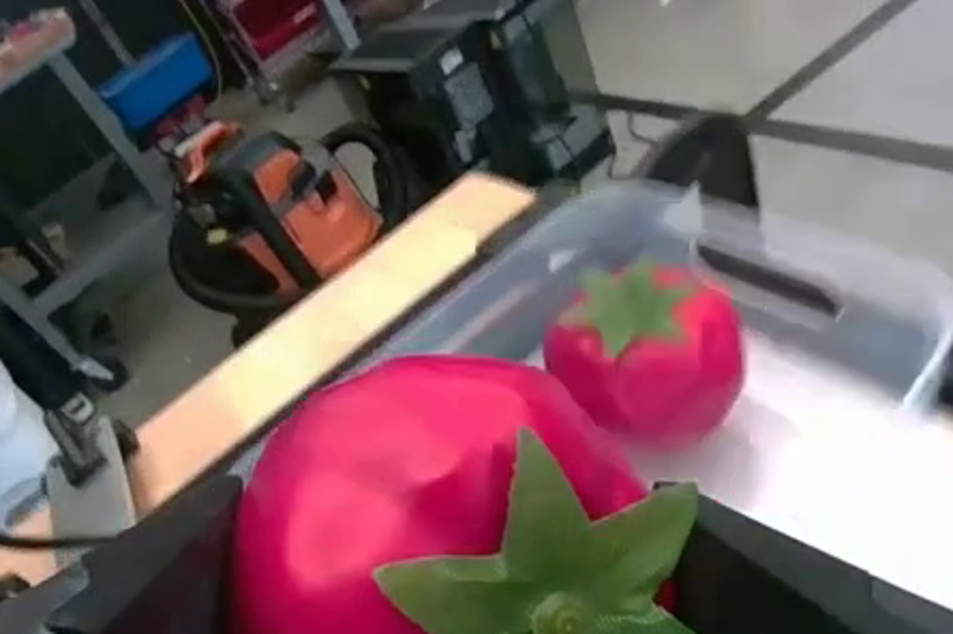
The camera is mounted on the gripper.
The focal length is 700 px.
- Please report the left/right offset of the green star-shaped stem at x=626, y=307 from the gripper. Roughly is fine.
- The off-center distance of the green star-shaped stem at x=626, y=307 from the gripper centerline is 0.07 m to the right.
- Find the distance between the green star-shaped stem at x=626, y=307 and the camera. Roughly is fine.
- The range from the camera to the green star-shaped stem at x=626, y=307 is 0.24 m.
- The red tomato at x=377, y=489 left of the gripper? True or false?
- true
